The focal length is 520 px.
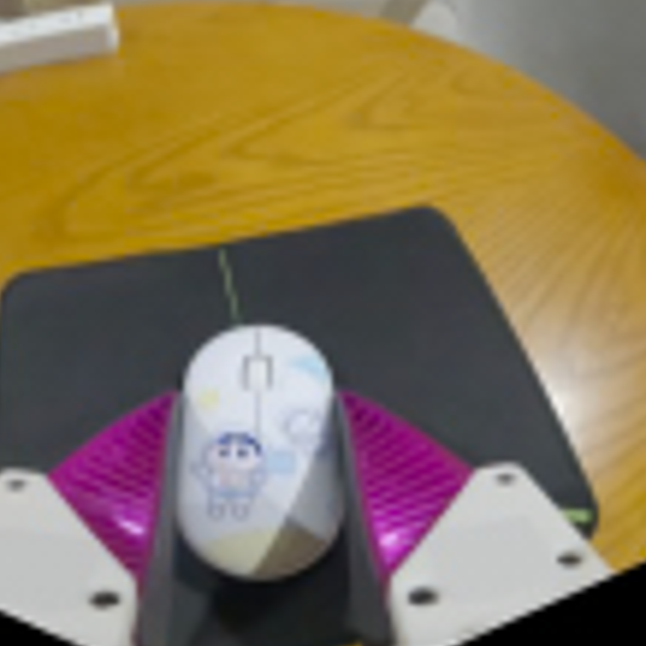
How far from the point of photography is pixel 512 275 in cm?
26.9

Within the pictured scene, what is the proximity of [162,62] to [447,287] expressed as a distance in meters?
0.288

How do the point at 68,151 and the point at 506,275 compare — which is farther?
the point at 68,151

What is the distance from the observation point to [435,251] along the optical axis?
271 mm

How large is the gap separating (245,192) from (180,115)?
92mm

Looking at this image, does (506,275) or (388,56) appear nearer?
(506,275)

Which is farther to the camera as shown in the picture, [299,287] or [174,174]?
[174,174]

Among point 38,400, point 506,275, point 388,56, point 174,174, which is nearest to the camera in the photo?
point 38,400

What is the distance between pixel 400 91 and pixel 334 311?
20.5cm

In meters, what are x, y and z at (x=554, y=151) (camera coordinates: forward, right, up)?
(0.333, 0.170, 0.114)

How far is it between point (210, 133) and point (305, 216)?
0.095m

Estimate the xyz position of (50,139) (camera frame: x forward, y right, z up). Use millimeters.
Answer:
(303, -186, 119)

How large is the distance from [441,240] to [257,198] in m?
0.106

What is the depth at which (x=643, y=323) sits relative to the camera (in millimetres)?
257

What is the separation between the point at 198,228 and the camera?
0.271m

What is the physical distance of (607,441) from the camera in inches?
8.61

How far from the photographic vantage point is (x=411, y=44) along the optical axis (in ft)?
1.324

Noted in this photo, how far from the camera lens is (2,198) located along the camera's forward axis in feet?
0.886

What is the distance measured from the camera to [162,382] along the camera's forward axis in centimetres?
21.9

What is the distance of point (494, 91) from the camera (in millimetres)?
371

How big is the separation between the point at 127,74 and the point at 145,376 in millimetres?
264

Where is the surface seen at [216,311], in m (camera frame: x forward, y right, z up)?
(0.242, -0.050, 0.005)

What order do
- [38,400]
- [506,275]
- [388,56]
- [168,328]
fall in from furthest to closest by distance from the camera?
[388,56], [506,275], [168,328], [38,400]
